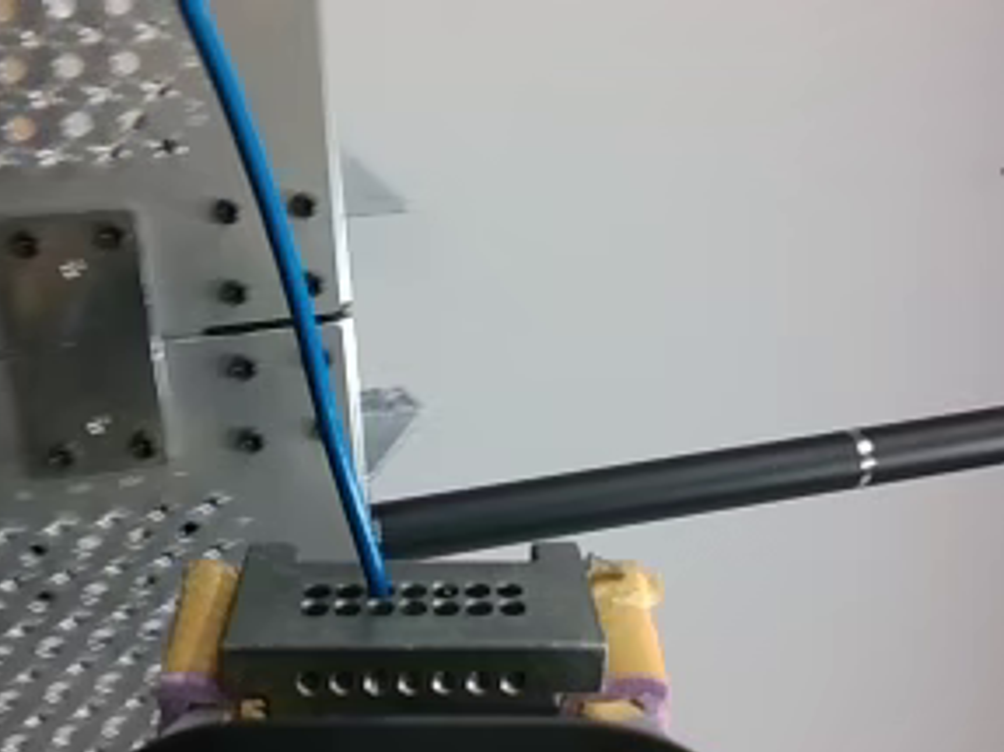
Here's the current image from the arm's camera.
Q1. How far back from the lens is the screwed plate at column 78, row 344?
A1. ~39.8cm

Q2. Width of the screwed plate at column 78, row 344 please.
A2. ~5.3cm

